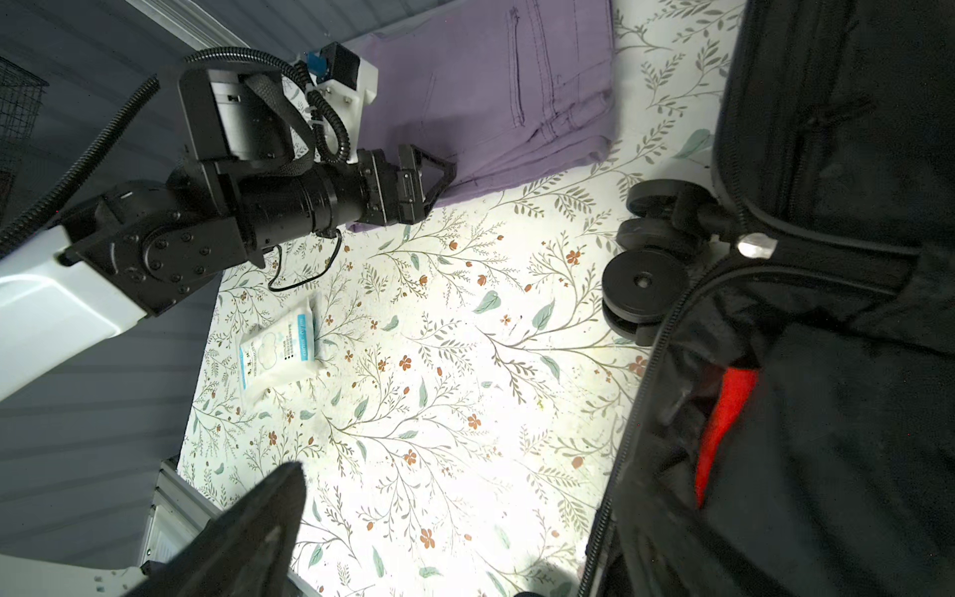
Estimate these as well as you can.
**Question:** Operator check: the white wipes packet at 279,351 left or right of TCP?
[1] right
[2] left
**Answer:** [2]

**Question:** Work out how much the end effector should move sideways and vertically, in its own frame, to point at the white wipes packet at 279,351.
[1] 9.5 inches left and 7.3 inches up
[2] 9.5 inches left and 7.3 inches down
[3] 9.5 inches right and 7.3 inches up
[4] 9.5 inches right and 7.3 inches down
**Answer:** [2]

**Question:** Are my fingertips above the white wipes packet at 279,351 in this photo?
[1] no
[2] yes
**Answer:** [1]

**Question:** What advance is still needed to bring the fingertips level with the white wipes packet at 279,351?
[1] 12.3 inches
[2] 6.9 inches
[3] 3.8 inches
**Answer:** [1]

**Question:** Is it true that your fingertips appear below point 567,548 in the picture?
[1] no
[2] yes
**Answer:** [1]

